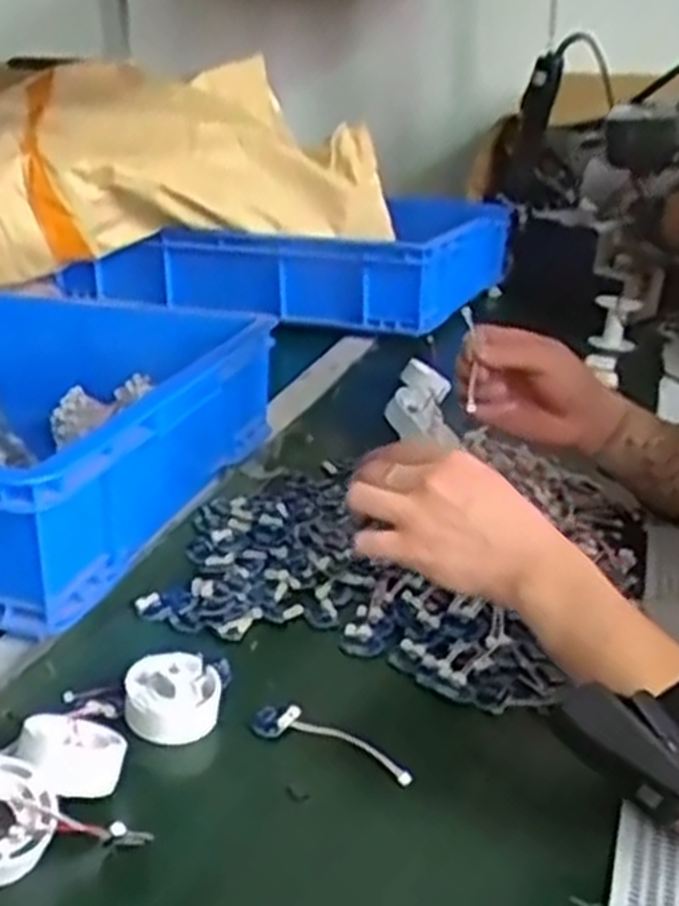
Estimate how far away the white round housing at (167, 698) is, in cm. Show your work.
Edges: (124, 698), (221, 698)
Real size: about 5.7 cm
Apparent size = 221 - 124 = 97 px
Focal length: about 1010 px
Depth = focal length * real size / apparent size = 1010 * 5.7 / 97 = 59.4 cm
